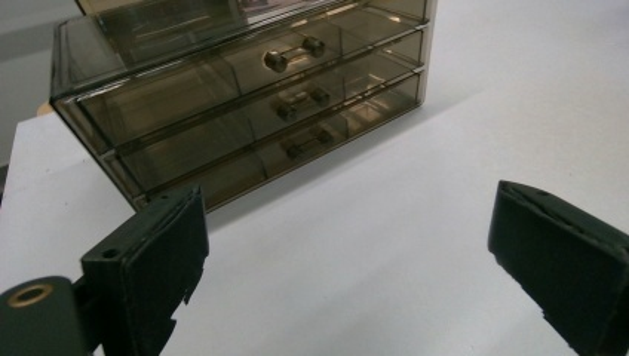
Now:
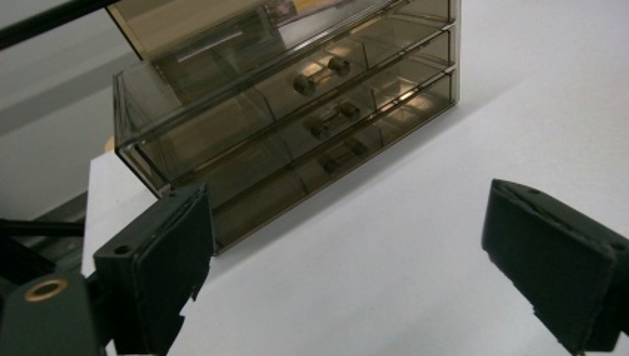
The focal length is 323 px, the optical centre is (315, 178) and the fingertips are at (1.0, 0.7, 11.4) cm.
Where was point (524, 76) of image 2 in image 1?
[484, 87]
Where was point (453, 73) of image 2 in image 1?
[421, 74]
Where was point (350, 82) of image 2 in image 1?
[321, 67]
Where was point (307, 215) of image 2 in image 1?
[265, 200]
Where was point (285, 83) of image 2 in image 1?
[255, 56]
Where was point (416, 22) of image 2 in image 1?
[389, 18]
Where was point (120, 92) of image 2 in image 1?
[62, 42]
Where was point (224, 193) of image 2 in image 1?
[174, 169]
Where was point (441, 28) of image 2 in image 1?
[414, 27]
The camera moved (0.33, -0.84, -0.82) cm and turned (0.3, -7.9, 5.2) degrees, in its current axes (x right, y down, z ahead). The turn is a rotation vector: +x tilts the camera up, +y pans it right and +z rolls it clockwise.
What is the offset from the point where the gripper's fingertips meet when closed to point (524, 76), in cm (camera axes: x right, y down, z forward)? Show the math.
In image 1: (484, 87)
Lens distortion: small
Without the rotation = (484, 87) rotated by (-0.3, 7.9, -5.2) degrees = (535, 63)
Shift in y = 63 − 76 = -13 px
Pixels from centre = 63 − 178 = -115 px
Depth = (focal length × move down − pixels from centre × move ahead) ÷ shift = (323 × (-0.84) − (-115) × (-0.82)) ÷ (-13) = (-271.32 − 94.3) ÷ (-13) = -365.62 ÷ (-13) = 28.1 cm
Right of the camera ≈ 18.4 cm
Down from the camera ≈ -9.0 cm
From the fingertips = (right, down, depth) − fingertips = (18.4, -9.0, 28.1) − (1.0, 0.7, 11.4) = (17.4, -9.7, 16.7) cm
Between the fingers? no
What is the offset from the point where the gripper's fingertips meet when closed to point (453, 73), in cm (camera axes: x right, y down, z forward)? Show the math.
In image 1: (421, 74)
Lens distortion: small
Without the rotation = (421, 74) rotated by (-0.3, 7.9, -5.2) degrees = (462, 58)
Shift in y = 58 − 73 = -15 px
Pixels from centre = 58 − 178 = -120 px
Depth = (focal length × move down − pixels from centre × move ahead) ÷ shift = (323 × (-0.84) − (-120) × (-0.82)) ÷ (-15) = (-271.32 − 98.4) ÷ (-15) = -369.72 ÷ (-15) = 24.6 cm
Right of the camera = (x − centre x) × depth ÷ focal length = (453 − 315) × 24.6 ÷ 323 = 10.5 cm
Down from the camera = (y − centre y) × depth ÷ focal length = (73 − 178) × 24.6 ÷ 323 = -8.0 cm
From the fingertips = (right, down, depth) − fingertips = (10.5, -8.0, 24.6) − (1.0, 0.7, 11.4) = (9.5, -8.7, 13.2) cm
Between the fingers? no
